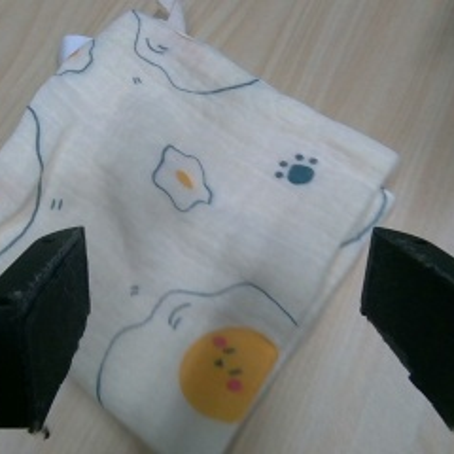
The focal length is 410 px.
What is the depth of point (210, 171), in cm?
18.0
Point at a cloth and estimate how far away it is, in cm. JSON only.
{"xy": [188, 218], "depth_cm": 17.5}
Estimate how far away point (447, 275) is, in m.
0.075
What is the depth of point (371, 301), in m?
0.098
